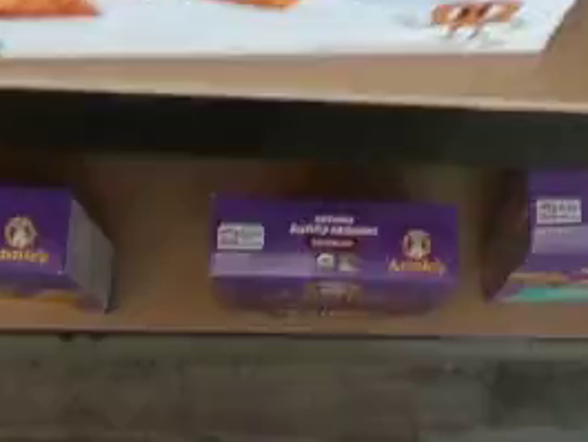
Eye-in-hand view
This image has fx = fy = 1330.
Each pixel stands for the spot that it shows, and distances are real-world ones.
The spot at pixel (307, 223) and the spot at pixel (504, 256) are 0.169 meters apart.
How much farther the spot at pixel (504, 256) is than the spot at pixel (176, 138) from the camera: 0.516 meters.
Seen from the camera, the spot at pixel (160, 318) lies at a depth of 0.941 meters.
